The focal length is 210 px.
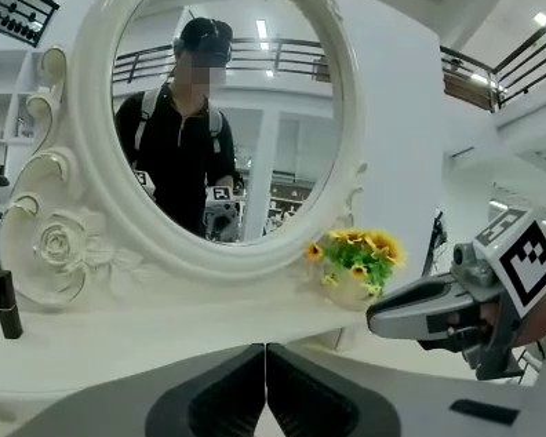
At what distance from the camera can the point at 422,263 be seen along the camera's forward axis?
0.75m

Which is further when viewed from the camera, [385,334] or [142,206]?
[142,206]

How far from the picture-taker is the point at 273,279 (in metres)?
0.38

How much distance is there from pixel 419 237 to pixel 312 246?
597 millimetres

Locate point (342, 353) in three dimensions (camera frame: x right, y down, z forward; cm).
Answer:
(14.8, 27.6, 36.7)

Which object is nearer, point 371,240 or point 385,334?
point 385,334

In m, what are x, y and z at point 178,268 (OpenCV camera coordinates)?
(-0.130, 0.066, 0.264)

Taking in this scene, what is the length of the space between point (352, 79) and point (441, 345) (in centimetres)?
54.0

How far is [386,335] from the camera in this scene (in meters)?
0.18

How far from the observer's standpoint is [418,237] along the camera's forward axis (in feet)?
2.37

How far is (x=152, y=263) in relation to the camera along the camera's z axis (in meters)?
0.25

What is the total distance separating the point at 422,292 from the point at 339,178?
317mm

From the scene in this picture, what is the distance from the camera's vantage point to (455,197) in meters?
2.98

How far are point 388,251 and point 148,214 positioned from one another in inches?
15.92

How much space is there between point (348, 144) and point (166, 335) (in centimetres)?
51.1

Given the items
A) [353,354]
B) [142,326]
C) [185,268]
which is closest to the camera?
[142,326]

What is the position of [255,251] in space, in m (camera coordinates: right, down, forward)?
(-0.029, 0.055, 0.344)

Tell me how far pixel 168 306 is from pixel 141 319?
4.6cm

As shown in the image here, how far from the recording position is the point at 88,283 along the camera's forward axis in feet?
0.65

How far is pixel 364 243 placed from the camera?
0.38 m

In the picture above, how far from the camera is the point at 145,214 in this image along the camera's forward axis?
0.749 feet

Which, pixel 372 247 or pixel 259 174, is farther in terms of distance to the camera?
pixel 259 174

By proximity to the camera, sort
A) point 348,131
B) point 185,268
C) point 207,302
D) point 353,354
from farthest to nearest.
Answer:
point 348,131
point 353,354
point 207,302
point 185,268
